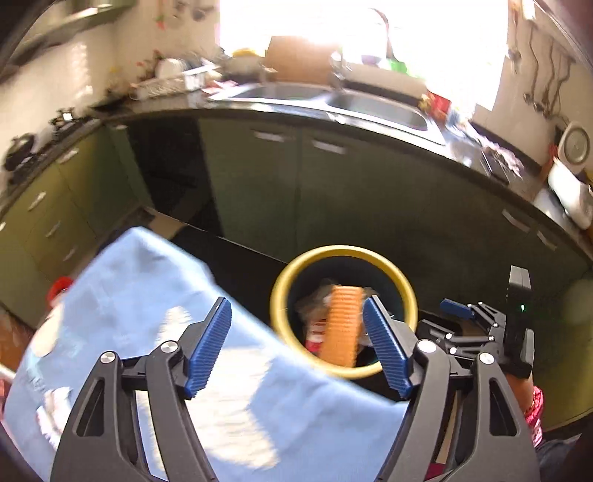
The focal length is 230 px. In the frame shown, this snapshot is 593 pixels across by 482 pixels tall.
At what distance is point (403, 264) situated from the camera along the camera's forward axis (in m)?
0.774

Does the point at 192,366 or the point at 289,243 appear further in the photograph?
the point at 289,243

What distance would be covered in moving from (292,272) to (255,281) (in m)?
0.720

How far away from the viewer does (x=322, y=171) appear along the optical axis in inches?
25.59

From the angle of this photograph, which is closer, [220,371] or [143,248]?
[220,371]

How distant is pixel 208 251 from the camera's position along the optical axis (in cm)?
116.3

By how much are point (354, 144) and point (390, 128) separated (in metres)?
0.111

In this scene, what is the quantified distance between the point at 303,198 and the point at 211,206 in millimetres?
498

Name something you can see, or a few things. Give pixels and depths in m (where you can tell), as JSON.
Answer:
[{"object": "yellow-rimmed dark bin", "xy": [343, 252], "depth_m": 0.407}, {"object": "orange foam net", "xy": [343, 324]}, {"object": "blue tablecloth", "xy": [148, 297], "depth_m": 0.265}]

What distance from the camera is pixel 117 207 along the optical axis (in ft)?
3.910

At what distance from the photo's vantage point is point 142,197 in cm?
129.2

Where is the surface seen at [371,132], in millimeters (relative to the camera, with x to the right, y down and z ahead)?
(190, -278, 498)

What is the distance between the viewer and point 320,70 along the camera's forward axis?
2.616 ft

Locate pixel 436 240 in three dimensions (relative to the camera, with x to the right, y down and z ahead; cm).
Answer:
(45.4, -1.2, 63.3)

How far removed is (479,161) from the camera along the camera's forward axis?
1.477ft

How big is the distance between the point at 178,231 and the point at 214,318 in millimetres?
1344

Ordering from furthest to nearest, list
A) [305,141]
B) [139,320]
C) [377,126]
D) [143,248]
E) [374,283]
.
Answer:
[305,141] → [377,126] → [374,283] → [143,248] → [139,320]

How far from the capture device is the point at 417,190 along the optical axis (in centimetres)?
55.2
